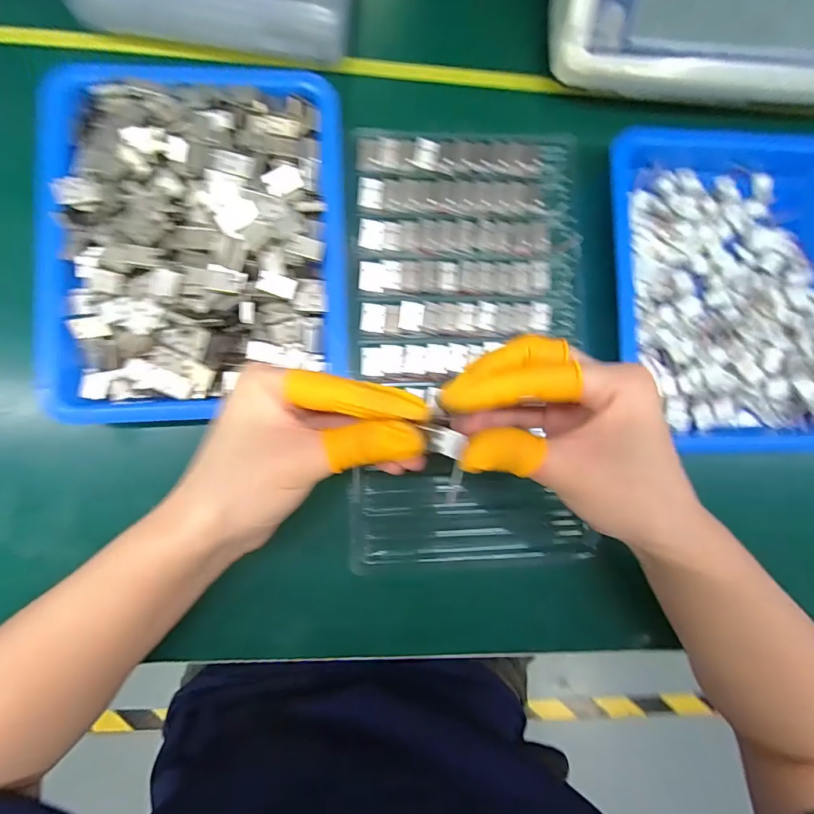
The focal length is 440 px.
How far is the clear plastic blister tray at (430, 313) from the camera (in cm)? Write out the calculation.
Edge pixels: (457, 134), (477, 567)
Real size ≈ 28.9 cm
Size in pixels = √((477 - 457)² + (567 - 134)²) = 433 px
Depth = focal length · real size / size in pixels = 440 · 28.9 / 433 = 29.4 cm
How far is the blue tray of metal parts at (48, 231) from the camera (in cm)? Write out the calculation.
Edge pixels: (192, 66), (192, 421)
Real size ≈ 21.4 cm
Size in pixels = 421 - 66 = 355 px
Depth = focal length · real size / size in pixels = 440 · 21.4 / 355 = 26.5 cm
